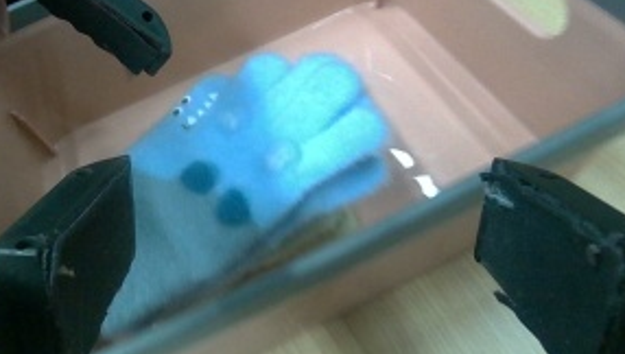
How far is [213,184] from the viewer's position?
6.93 inches

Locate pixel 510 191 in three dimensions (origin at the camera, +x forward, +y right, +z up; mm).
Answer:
(89, 35, -2)

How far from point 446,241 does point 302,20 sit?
0.177 meters

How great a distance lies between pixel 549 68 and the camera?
0.722 feet

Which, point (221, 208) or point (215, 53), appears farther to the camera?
point (215, 53)

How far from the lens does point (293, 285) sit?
0.137m

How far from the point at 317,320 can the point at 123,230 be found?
0.137 metres

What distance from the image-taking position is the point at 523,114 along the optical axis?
0.249m

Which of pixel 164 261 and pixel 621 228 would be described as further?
pixel 164 261

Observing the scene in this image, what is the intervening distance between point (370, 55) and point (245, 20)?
0.078 metres

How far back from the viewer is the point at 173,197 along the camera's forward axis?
17.7 centimetres

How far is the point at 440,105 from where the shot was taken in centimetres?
26.6

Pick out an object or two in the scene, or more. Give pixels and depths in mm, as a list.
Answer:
- blue glove (256,154): 178 mm

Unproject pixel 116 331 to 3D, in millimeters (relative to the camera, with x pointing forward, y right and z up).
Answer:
(151, -64, -51)

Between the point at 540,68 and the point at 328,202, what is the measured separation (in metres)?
0.123

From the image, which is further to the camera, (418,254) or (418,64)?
(418,64)

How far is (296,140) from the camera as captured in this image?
0.176 m

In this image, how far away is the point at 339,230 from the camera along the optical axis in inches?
7.39
